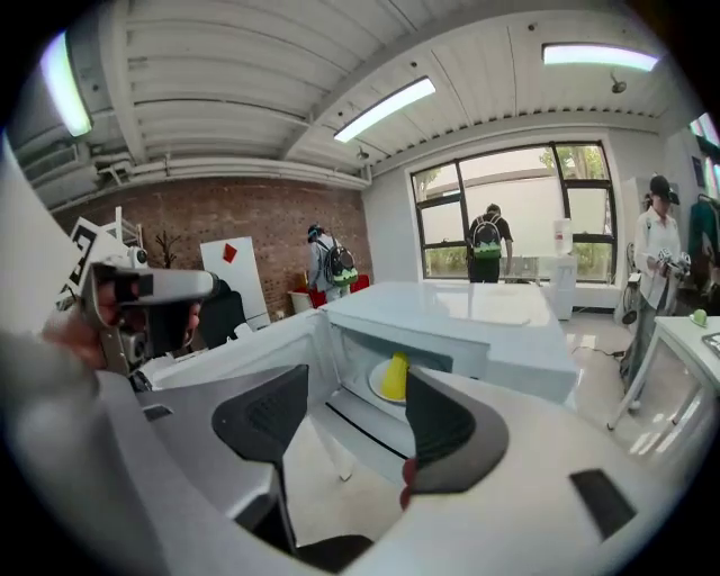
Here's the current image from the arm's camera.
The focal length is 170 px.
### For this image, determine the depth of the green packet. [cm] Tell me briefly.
I can't see the green packet here.

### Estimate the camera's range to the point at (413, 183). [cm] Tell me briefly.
Around 306 cm.

